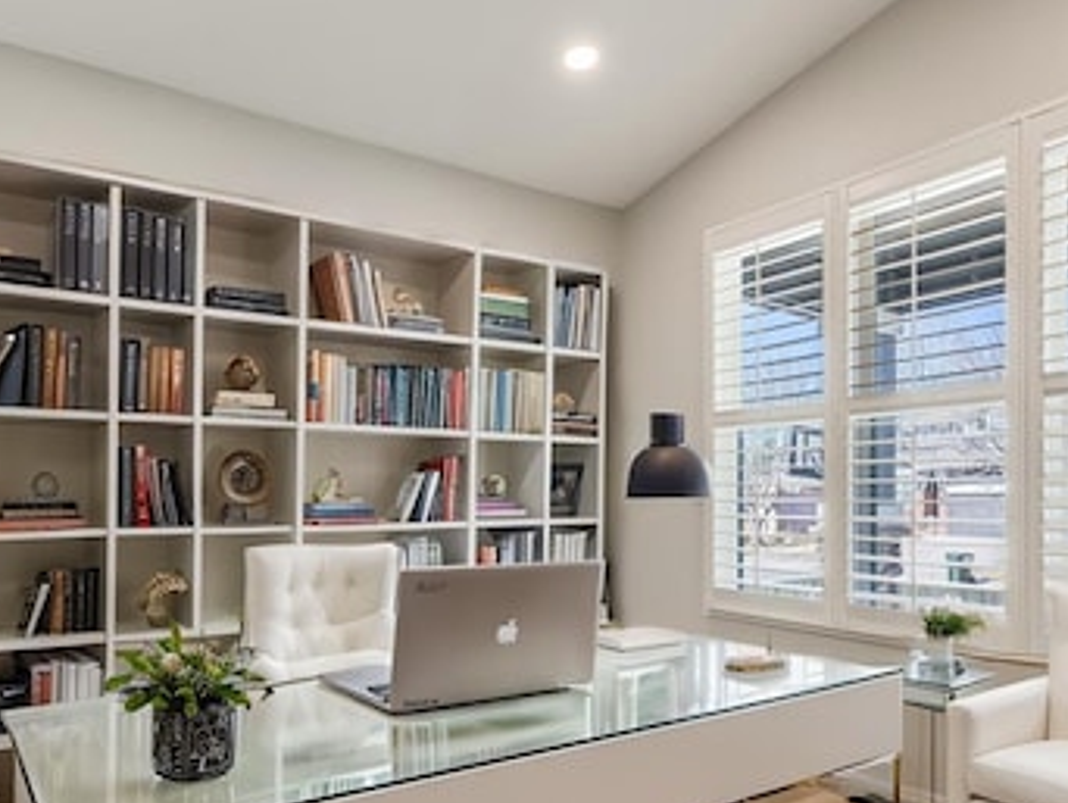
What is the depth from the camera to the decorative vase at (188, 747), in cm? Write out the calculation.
Opposite edges: (150, 741), (237, 741)
Physical size across the line of sight: about 12.9 cm
Size in pixels = 237 - 150 = 87 px
Focal length: about 910 px
Distance = focal length * physical size / size in pixels = 910 * 12.9 / 87 = 134.9 cm
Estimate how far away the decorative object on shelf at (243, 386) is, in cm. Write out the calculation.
Opposite edges: (209, 411), (288, 411)
Physical size across the line of sight: about 29.0 cm
Size in pixels = 288 - 209 = 79 px
Distance = focal length * physical size / size in pixels = 910 * 29.0 / 79 = 334.1 cm
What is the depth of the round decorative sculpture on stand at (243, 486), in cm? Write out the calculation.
Opposite edges: (243, 448), (243, 523)
Physical size across the line of sight: about 28.3 cm
Size in pixels = 523 - 448 = 75 px
Distance = focal length * physical size / size in pixels = 910 * 28.3 / 75 = 343.4 cm
